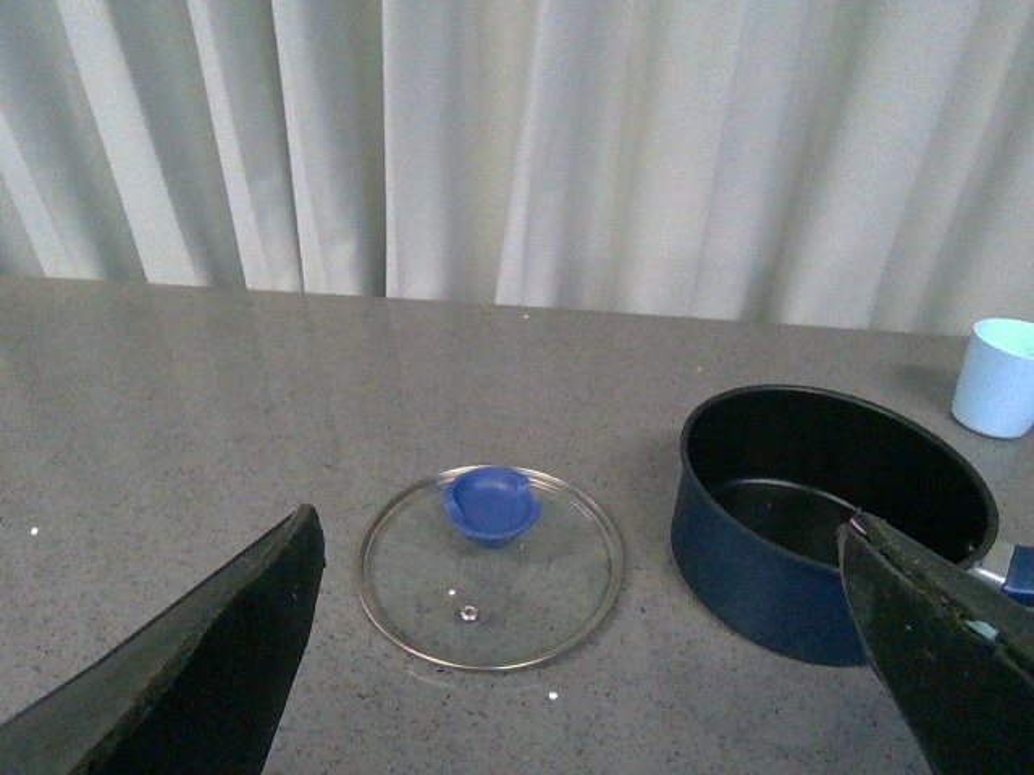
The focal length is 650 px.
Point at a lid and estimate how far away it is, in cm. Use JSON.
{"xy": [490, 567], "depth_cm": 41.2}
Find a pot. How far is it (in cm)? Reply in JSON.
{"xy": [826, 517], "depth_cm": 45.0}
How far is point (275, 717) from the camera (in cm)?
8.7
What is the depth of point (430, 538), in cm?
43.3
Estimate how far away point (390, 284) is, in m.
0.76
